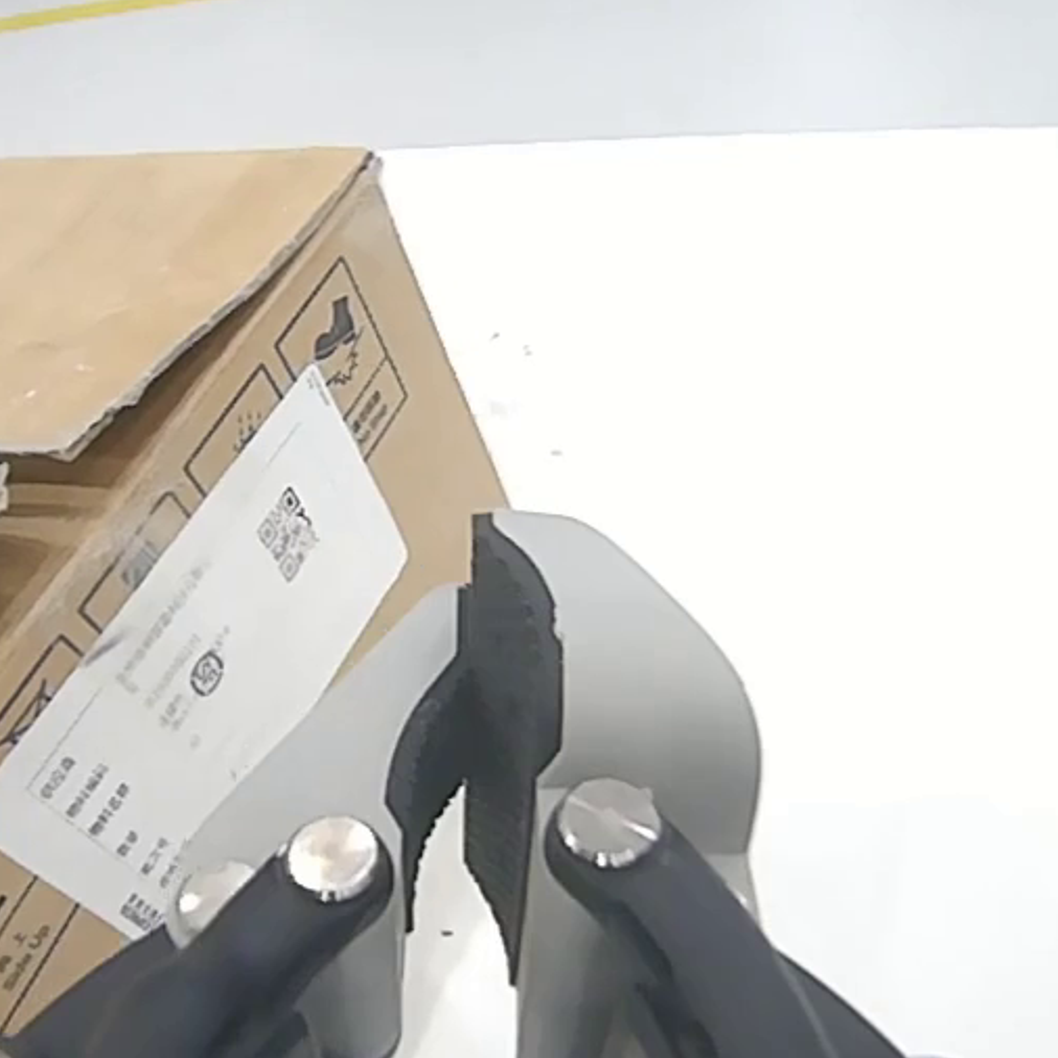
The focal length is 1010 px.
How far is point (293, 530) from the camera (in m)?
0.25
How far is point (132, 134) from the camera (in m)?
2.06
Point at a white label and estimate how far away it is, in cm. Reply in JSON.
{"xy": [256, 605], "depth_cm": 24.4}
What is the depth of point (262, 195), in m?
0.25
